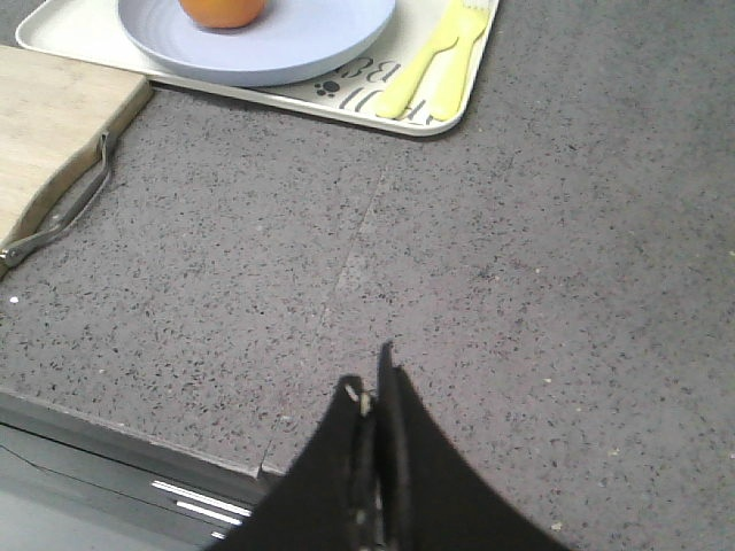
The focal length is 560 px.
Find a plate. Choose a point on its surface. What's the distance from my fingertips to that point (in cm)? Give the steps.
Where the fingertips would meet: pixel (378, 417), depth ≈ 11.7 cm
Plate: pixel (296, 40), depth ≈ 47.4 cm
Forward = object depth - fingertip depth = 47.4 - 11.7 = 35.7 cm
Right of the fingertips ≈ -5.9 cm
Down from the fingertips ≈ -21.7 cm
Total distance = sqrt(forward^2 + right^2 + down^2) = sqrt(35.7^2 + (-5.9)^2 + (-21.7)^2) = 42.2 cm
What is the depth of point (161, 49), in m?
0.455
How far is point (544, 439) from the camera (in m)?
0.285
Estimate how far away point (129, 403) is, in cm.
29.7
